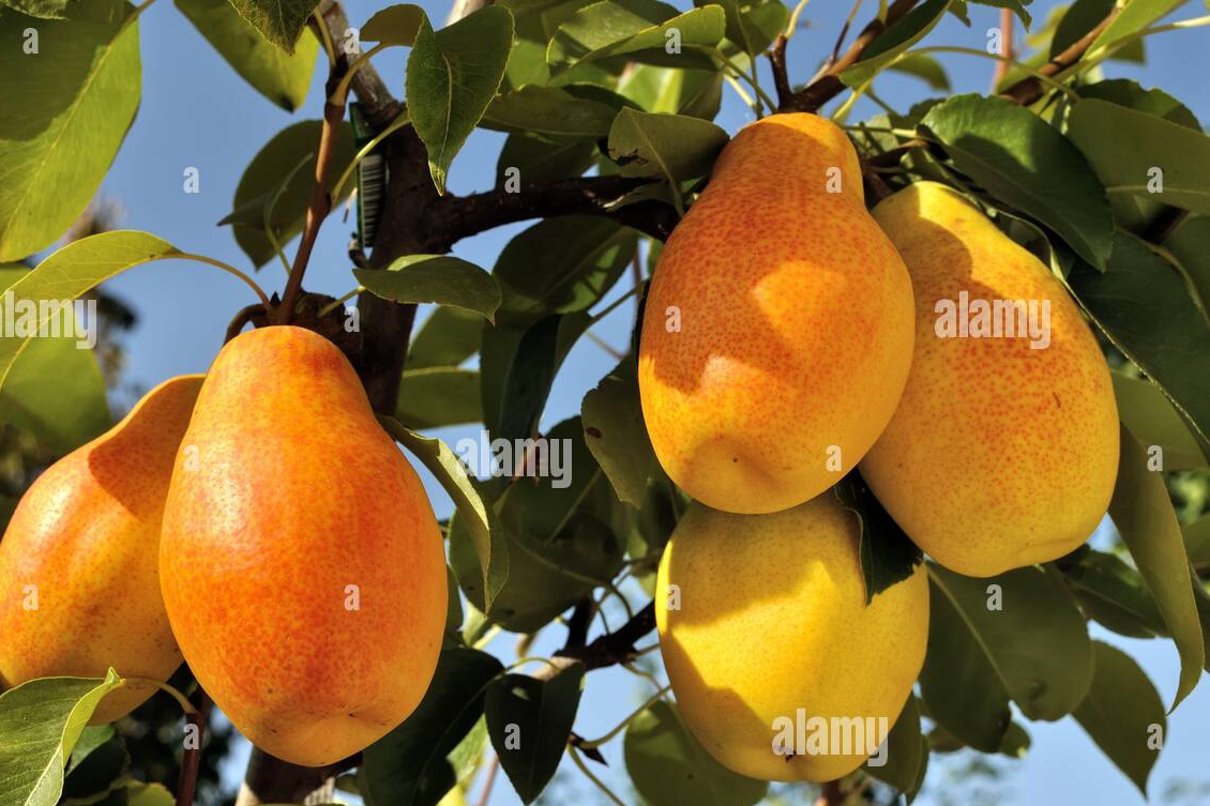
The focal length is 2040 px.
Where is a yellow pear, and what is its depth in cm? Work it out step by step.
Location: (303, 552)
Opposite edges: (265, 332), (332, 761)
Span in pixels = √((332 − 265)² + (761 − 332)²) = 434 px
True span ≈ 9.4 cm
Distance = focal length × true span / span in pixels = 2040 × 9.4 / 434 = 44.2 cm
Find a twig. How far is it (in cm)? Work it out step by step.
Location: (315, 196)
Opposite edges: (285, 324), (337, 63)
Span in pixels = √((337 − 285)² + (324 − 63)²) = 266 px
True span ≈ 6.7 cm
Distance = focal length × true span / span in pixels = 2040 × 6.7 / 266 = 51.4 cm
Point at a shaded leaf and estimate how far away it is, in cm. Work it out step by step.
Location: (1027, 168)
Opposite edges: (943, 102), (1112, 238)
Span in pixels = √((1112 − 943)² + (238 − 102)²) = 217 px
True span ≈ 5.5 cm
Distance = focal length × true span / span in pixels = 2040 × 5.5 / 217 = 51.7 cm
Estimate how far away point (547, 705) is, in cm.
56.3
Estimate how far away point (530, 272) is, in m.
0.600
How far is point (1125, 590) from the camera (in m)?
0.640
